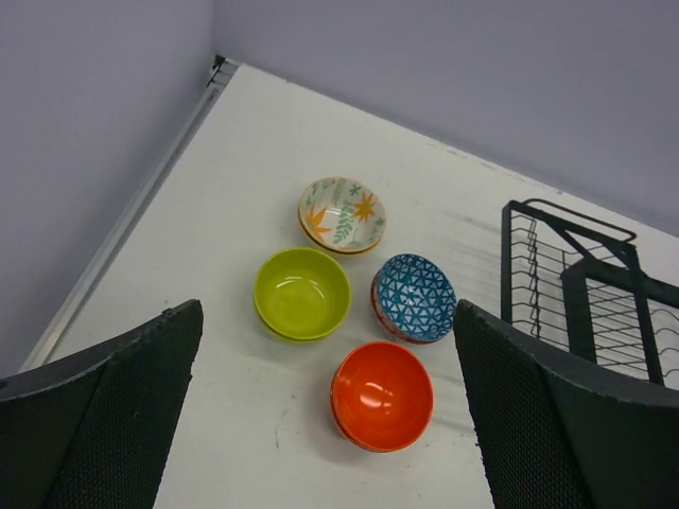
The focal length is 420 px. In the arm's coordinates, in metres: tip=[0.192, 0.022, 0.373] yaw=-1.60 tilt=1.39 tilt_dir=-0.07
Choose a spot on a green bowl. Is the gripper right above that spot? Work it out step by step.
Green bowl: pixel (302, 288)
Going straight down, the gripper lands at: (249, 447)
Offset right in the image ≈ 0.043 m
Offset up in the image ≈ 0.182 m
Image right, in the arm's axes = (cos(yaw), sin(yaw)) = (cos(-1.60), sin(-1.60)) = (-0.029, -1.000)
Image up, in the arm's axes = (-sin(yaw), cos(yaw)) = (1.000, -0.029)
Move = offset right × image right + offset up × image up = 0.043 × (-0.029, -1.000) + 0.182 × (1.000, -0.029) = (0.181, -0.048) m
New position = tip + move = (0.192, 0.022) + (0.181, -0.048) = (0.373, -0.026) m
Length of the move = √(0.181² + (-0.048)²) = 0.187 m
Lined up (within 0.02 m)? 0.187 ≥ 0.02, so no
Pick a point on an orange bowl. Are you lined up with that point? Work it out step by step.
Orange bowl: pixel (383, 391)
Going straight down, the gripper lands at: (249, 447)
Offset right in the image ≈ 0.143 m
Offset up in the image ≈ 0.060 m
Image right, in the arm's axes = (cos(yaw), sin(yaw)) = (cos(-1.60), sin(-1.60)) = (-0.029, -1.000)
Image up, in the arm's axes = (-sin(yaw), cos(yaw)) = (1.000, -0.029)
Move = offset right × image right + offset up × image up = 0.143 × (-0.029, -1.000) + 0.060 × (1.000, -0.029) = (0.056, -0.145) m
New position = tip + move = (0.192, 0.022) + (0.056, -0.145) = (0.248, -0.123) m
Length of the move = √(0.056² + (-0.145)²) = 0.155 m
Lined up (within 0.02 m)? 0.155 ≥ 0.02, so no
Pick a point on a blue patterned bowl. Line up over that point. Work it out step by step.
Blue patterned bowl: pixel (416, 294)
Going straight down, the gripper lands at: (249, 447)
Offset right in the image ≈ 0.201 m
Offset up in the image ≈ 0.197 m
Image right, in the arm's axes = (cos(yaw), sin(yaw)) = (cos(-1.60), sin(-1.60)) = (-0.029, -1.000)
Image up, in the arm's axes = (-sin(yaw), cos(yaw)) = (1.000, -0.029)
Move = offset right × image right + offset up × image up = 0.201 × (-0.029, -1.000) + 0.197 × (1.000, -0.029) = (0.191, -0.207) m
New position = tip + move = (0.192, 0.022) + (0.191, -0.207) = (0.383, -0.185) m
Length of the move = √(0.191² + (-0.207)²) = 0.282 m
Lined up to begin with (within 0.02 m)? 0.282 ≥ 0.02, so no
